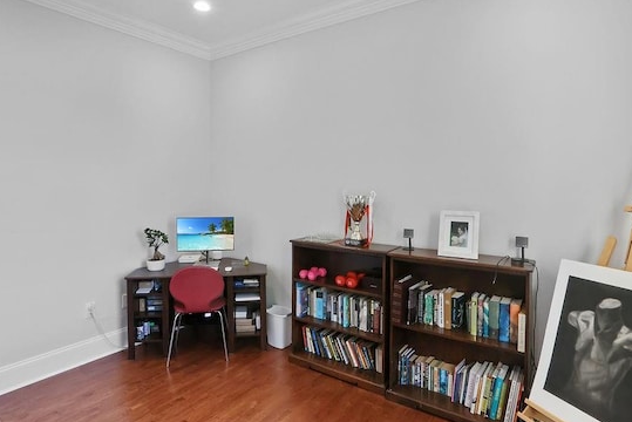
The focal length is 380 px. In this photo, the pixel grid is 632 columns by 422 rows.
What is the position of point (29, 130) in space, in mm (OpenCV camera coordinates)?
(-2130, -599, 2879)

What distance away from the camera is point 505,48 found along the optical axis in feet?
8.17

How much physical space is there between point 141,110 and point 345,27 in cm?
200

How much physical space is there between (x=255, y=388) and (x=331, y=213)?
1491mm

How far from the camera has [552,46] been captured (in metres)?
2.34

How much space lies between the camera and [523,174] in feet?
8.04

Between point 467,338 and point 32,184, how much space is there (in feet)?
10.7

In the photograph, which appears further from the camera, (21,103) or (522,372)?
(21,103)

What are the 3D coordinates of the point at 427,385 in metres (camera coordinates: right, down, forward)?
(0.77, 1.19, 2.64)

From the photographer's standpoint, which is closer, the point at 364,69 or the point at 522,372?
the point at 522,372

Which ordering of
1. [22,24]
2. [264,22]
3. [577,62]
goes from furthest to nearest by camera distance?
[264,22] → [22,24] → [577,62]

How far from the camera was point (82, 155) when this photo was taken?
3186mm

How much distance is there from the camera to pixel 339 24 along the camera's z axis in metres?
3.19

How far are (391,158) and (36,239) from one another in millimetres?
2787

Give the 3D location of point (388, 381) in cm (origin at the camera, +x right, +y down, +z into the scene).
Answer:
(51, 119, 268)

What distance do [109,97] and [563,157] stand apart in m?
3.52

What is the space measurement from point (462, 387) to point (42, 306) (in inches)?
123

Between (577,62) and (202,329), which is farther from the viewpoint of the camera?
(202,329)

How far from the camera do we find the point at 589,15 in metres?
2.23

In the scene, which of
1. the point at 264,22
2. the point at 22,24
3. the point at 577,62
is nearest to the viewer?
the point at 577,62

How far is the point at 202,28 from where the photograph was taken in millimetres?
3632

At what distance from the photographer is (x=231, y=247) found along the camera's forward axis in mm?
3798

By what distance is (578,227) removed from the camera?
228 centimetres
